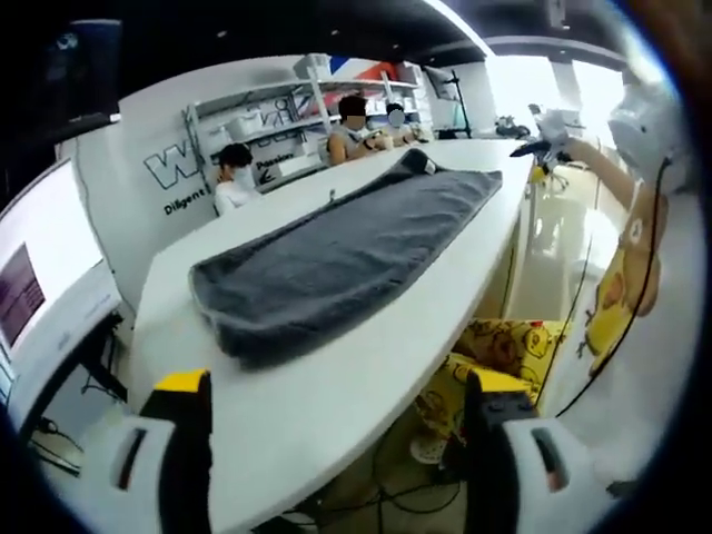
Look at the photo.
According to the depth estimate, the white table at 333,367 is 18.6cm from the camera.
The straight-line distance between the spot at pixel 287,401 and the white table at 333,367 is 4.9cm.
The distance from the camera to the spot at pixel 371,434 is 13.0cm.
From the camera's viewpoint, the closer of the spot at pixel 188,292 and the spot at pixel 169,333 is the spot at pixel 169,333.
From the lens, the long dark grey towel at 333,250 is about 35.2cm away.
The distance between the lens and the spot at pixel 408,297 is 23.6cm.
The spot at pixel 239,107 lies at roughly 249.4cm from the camera.
